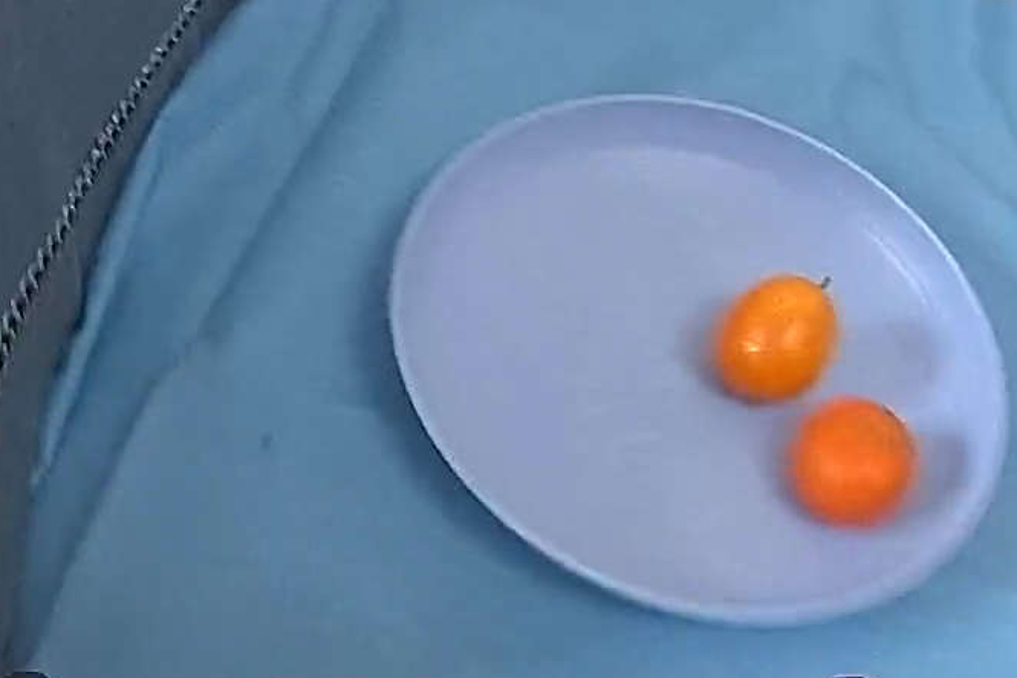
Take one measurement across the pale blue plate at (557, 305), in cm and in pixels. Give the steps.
Real size ≈ 19.2 cm
Opposite edges: (416, 203), (979, 516)
Size in pixels = √((979 - 416)² + (516 - 203)²) = 644 px
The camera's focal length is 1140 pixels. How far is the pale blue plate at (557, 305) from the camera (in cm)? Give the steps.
Depth = focal length · real size / size in pixels = 1140 · 19.2 / 644 = 34.0 cm
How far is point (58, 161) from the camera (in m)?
0.304
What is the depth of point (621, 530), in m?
0.310
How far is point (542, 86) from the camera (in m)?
0.410
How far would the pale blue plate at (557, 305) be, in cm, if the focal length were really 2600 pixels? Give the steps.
Depth = focal length · real size / size in pixels = 2600 · 19.2 / 644 = 77.5 cm
